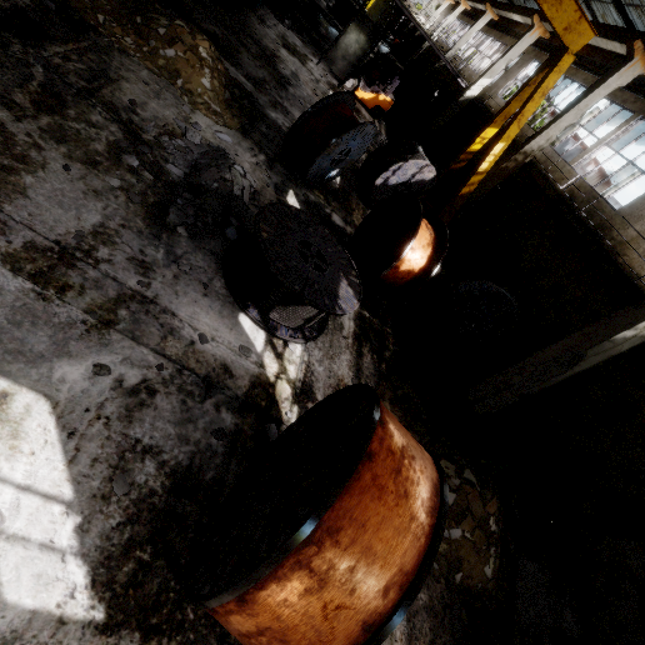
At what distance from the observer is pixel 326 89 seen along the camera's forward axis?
1568 cm

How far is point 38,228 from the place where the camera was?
435cm

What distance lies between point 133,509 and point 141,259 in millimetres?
2840

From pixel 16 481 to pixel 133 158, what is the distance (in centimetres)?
451

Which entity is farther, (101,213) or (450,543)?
(450,543)

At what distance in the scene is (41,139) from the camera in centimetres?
497

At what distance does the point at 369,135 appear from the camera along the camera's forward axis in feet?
29.1

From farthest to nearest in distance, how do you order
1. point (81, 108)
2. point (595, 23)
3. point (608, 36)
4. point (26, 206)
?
point (595, 23), point (608, 36), point (81, 108), point (26, 206)

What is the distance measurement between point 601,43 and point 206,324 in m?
15.9

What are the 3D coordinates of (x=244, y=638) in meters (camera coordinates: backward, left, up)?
(-2.83, 0.51, -2.08)

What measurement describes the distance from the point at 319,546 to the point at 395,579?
0.57 meters

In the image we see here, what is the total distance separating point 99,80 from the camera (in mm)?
6298

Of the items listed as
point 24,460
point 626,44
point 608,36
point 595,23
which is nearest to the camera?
point 24,460

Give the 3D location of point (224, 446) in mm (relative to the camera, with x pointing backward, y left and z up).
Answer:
(-4494, 1047, -1327)

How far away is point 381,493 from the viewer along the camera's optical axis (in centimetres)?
277

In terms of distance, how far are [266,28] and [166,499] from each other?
54.4 ft

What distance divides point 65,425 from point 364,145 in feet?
27.2

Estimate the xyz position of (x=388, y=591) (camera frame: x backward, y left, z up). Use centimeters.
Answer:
(-264, -43, -170)

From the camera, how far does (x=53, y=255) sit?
431cm

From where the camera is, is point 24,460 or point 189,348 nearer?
point 24,460

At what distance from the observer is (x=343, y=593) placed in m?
2.58

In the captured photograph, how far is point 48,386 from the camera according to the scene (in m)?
3.67
